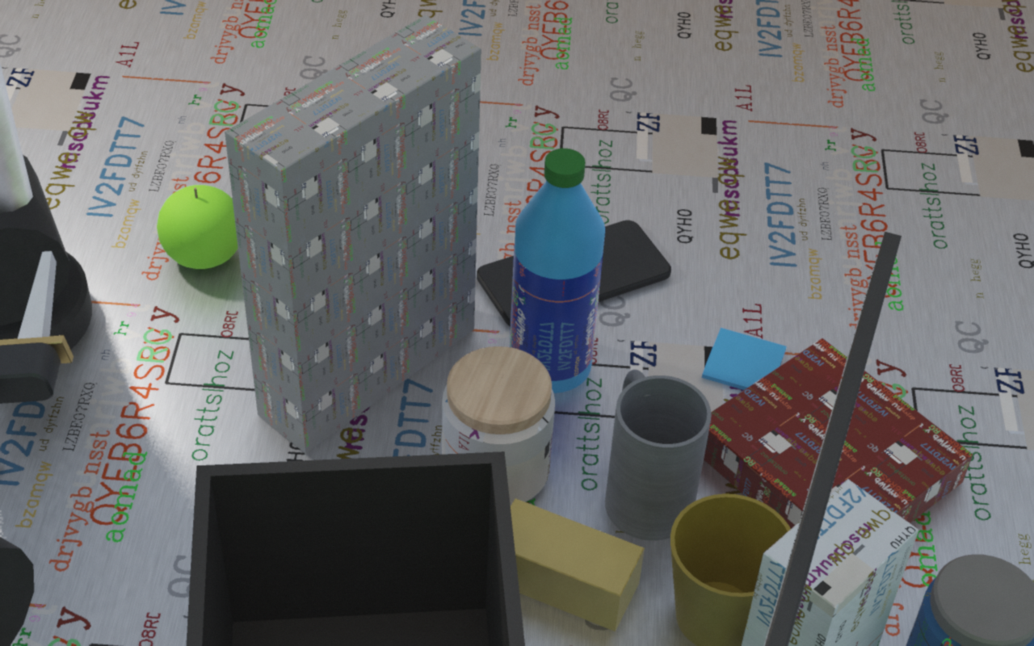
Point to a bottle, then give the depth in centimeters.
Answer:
(558, 273), 126.4 centimeters

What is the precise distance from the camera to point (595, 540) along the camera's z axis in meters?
1.205

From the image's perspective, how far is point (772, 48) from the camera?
1.697 m

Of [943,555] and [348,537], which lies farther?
[943,555]

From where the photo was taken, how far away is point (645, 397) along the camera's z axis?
124.2 cm

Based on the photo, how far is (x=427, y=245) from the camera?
1.282 m

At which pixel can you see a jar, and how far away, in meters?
(502, 414), 1.210 meters

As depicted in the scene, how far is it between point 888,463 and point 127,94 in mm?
807

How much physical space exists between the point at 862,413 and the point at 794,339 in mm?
124

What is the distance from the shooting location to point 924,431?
1.300 m

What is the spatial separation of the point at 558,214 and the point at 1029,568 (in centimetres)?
44.3

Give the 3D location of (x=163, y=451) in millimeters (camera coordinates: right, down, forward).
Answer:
(-276, 101, 1306)

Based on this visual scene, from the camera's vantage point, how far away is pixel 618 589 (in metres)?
1.177

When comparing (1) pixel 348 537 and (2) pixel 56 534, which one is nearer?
(1) pixel 348 537

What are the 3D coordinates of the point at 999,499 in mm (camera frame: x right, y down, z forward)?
(376, 137, 1303)

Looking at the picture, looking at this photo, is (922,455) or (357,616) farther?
(922,455)

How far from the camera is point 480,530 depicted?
1143mm

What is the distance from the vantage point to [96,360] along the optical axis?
4.493 feet

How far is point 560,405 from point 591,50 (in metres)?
0.476
